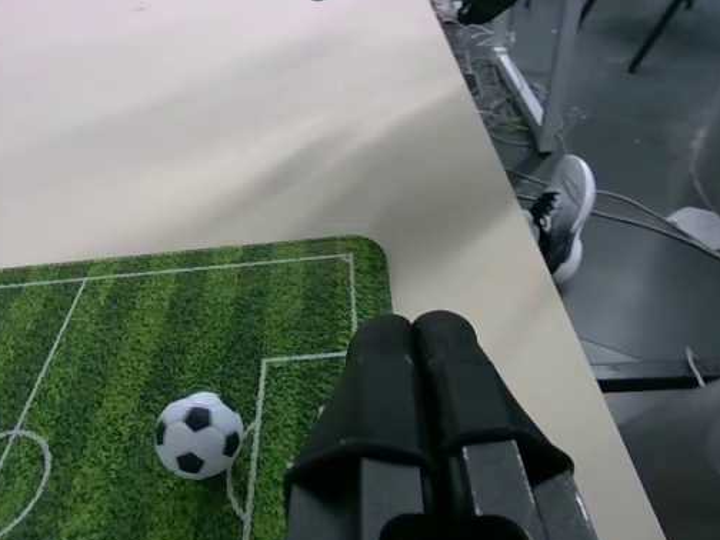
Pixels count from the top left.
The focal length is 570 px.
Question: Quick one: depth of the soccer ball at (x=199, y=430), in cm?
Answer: 15.3 centimetres.

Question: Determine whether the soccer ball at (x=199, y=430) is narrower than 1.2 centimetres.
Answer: Nope.

